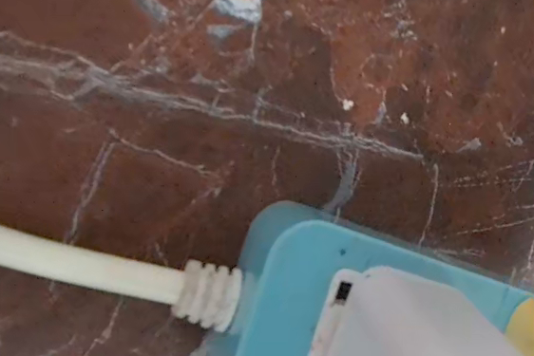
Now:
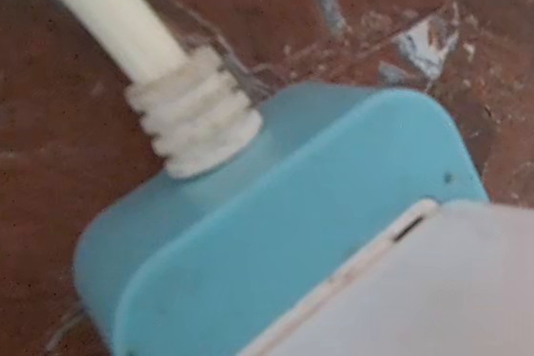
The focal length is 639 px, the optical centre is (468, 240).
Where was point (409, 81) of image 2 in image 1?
[237, 32]
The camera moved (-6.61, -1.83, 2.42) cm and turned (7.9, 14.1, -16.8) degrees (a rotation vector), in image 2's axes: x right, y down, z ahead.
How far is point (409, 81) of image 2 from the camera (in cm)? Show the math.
Same point in image 1: (237, 32)
Lens distortion: small, but non-square pixels can throw off triangulation
Depth ≈ 11.5 cm
